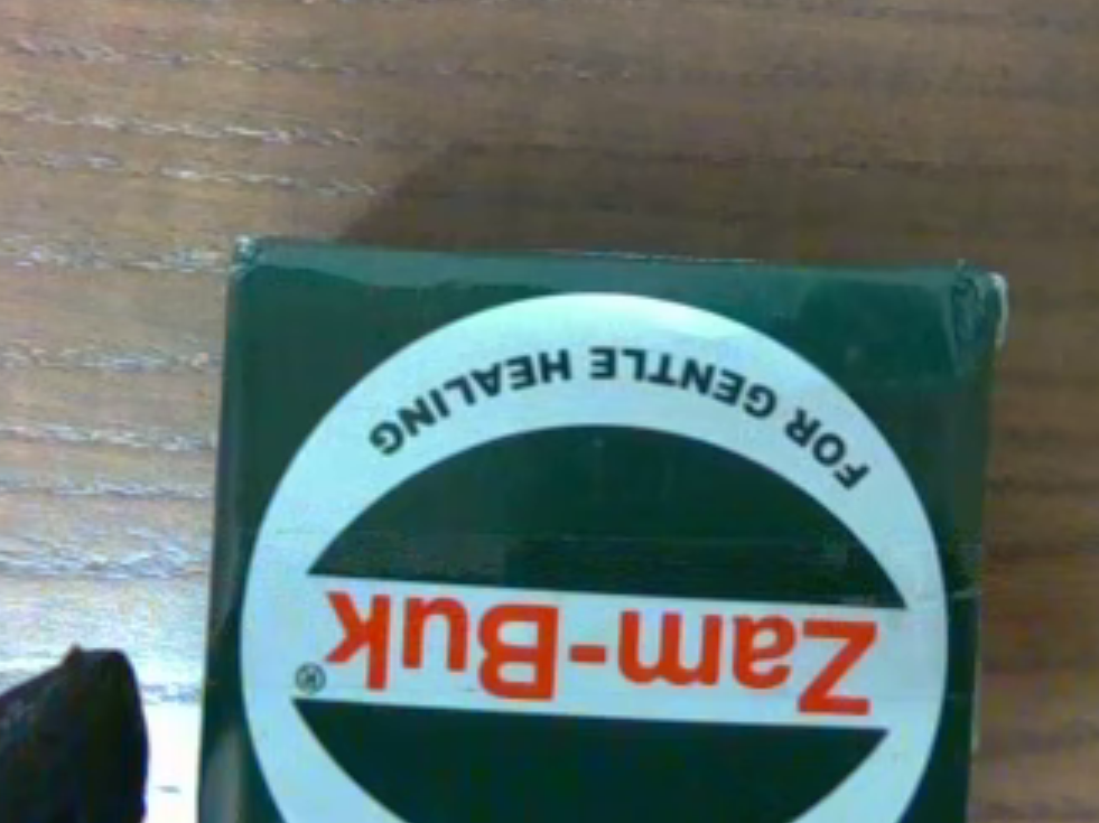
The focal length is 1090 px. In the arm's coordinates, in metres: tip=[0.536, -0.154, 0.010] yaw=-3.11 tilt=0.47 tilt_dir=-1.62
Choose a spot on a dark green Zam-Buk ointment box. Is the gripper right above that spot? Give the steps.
Dark green Zam-Buk ointment box: at (603, 539)
Where the gripper would land: (673, 748)
Offset right in the image ~ -0.006 m
Offset up in the image ~ 0.020 m
Image right, in the arm's axes = (cos(yaw), sin(yaw)) = (cos(-3.11), sin(-3.11)) = (-1.000, -0.032)
Image up, in the arm's axes = (-sin(yaw), cos(yaw)) = (0.032, -1.000)
Move = offset right * image right + offset up * image up = -0.006 * (-1.000, -0.032) + 0.020 * (0.032, -1.000) = (0.007, -0.020) m
Target = tip + move = (0.536, -0.154) + (0.007, -0.020) = (0.543, -0.174) m
Length of the move = sqrt(0.007**2 + (-0.020)**2) = 0.021 m
Lined up (within 0.02 m)? 0.021 >= 0.02, so no
